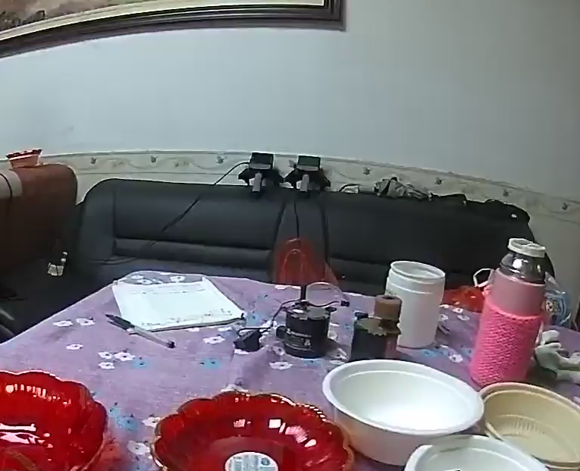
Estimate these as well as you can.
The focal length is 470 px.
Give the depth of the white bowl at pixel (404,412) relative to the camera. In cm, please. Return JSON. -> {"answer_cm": 44.3}
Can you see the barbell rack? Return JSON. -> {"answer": false}
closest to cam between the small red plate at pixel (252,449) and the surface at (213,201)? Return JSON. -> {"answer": "small red plate at pixel (252,449)"}
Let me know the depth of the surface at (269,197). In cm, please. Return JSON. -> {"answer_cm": 173.7}
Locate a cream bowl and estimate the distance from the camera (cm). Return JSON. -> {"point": [541, 432], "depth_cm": 42.6}
